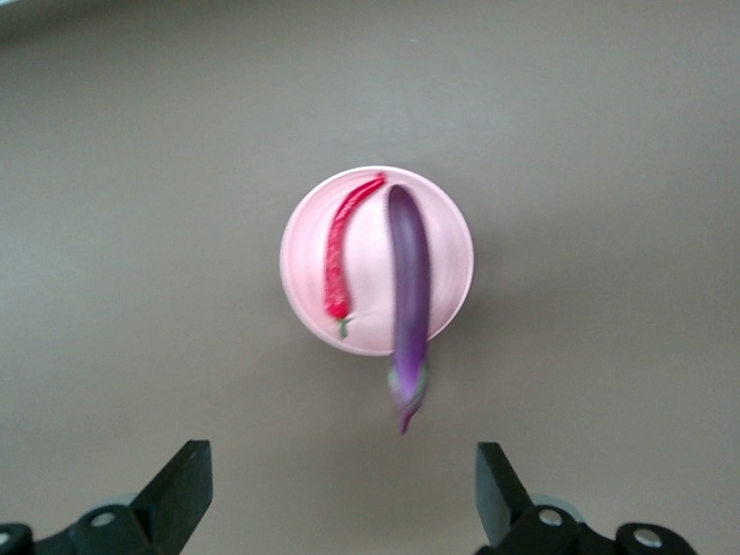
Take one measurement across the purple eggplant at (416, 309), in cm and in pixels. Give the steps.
Actual span ≈ 3.2 cm
Edges: (396, 309), (429, 309)
Apparent span = 429 − 396 = 33 px
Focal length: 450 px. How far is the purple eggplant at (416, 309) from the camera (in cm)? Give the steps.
Distance from the camera = focal length × actual span / apparent span = 450 × 3.2 / 33 = 43.6 cm
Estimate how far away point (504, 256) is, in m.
0.48
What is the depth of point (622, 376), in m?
0.50
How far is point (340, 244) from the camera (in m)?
0.48
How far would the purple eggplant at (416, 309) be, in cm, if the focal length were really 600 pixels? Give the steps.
Distance from the camera = focal length × actual span / apparent span = 600 × 3.2 / 33 = 58.2 cm
